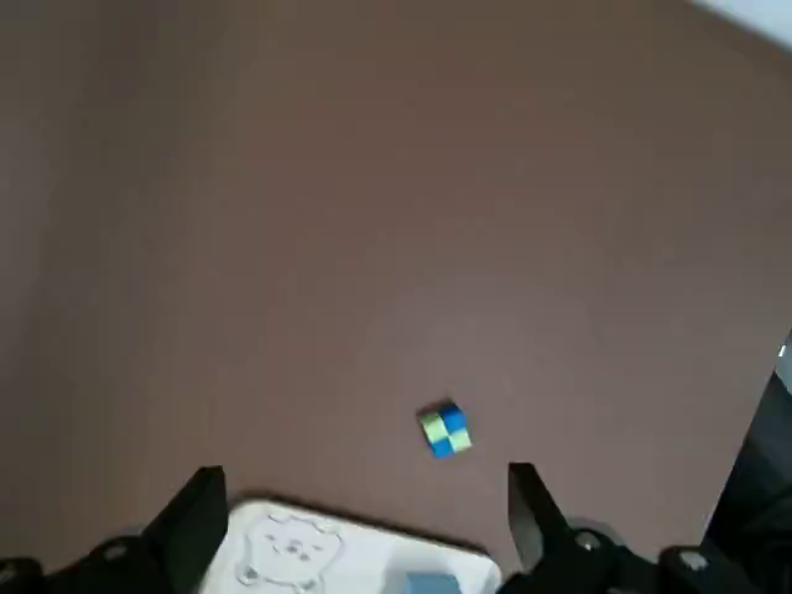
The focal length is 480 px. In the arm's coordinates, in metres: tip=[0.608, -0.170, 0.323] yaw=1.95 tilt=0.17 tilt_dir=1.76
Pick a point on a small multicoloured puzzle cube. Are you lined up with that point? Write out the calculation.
Small multicoloured puzzle cube: at (443, 426)
Spot straight below the gripper: (334, 308)
Error right in the image ≈ 0.105 m
Error up in the image ≈ -0.122 m
Image right, in the arm's axes = (cos(yaw), sin(yaw)) = (cos(1.95), sin(1.95)) = (-0.370, 0.929)
Image up, in the arm's axes = (-sin(yaw), cos(yaw)) = (-0.929, -0.370)
Move = error right * image right + error up * image up = 0.105 * (-0.370, 0.929) + (-0.122) * (-0.929, -0.370) = (0.074, 0.143) m
Goal = tip + move = (0.608, -0.170) + (0.074, 0.143) = (0.682, -0.027) m
Distance to move = sqrt(0.074^2 + 0.143^2) = 0.161 m
Lined up (within 0.02 m)? 0.161 >= 0.02, so no
